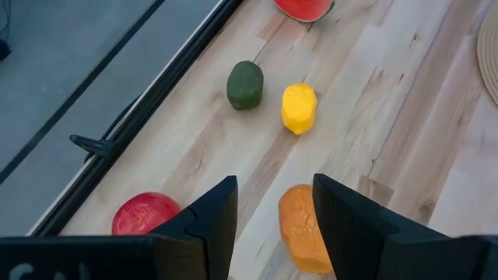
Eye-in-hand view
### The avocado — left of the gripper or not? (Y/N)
Y

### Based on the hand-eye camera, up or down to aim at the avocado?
up

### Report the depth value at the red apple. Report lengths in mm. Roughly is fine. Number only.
270

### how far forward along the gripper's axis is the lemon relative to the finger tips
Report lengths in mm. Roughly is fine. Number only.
217

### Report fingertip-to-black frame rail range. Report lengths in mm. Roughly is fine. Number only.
349

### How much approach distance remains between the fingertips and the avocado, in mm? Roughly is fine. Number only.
257

